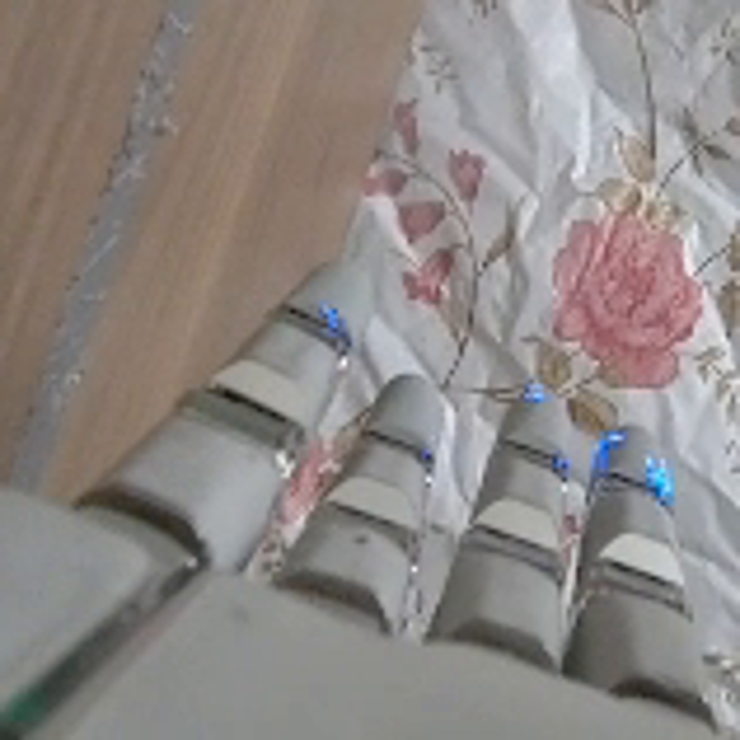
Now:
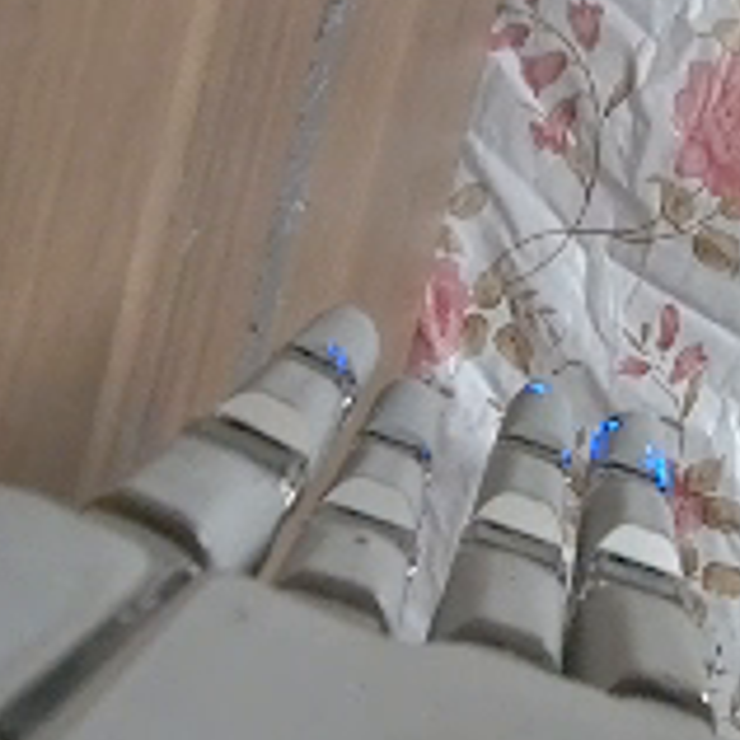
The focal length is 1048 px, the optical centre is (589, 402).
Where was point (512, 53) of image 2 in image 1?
[388, 200]
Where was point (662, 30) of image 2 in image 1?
[546, 187]
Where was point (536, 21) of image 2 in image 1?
[414, 168]
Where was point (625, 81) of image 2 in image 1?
[504, 236]
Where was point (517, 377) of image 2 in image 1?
hidden
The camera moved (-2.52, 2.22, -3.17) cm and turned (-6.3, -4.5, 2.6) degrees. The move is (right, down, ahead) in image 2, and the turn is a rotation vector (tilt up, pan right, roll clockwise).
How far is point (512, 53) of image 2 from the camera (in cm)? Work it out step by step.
Match in image 1: (388, 200)
Lens distortion: small, but non-square pixels can throw off triangulation
Estimated depth ≈ 54.7 cm
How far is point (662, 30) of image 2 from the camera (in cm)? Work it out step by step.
Match in image 1: (546, 187)
Lens distortion: small, but non-square pixels can throw off triangulation
Estimated depth ≈ 54.5 cm
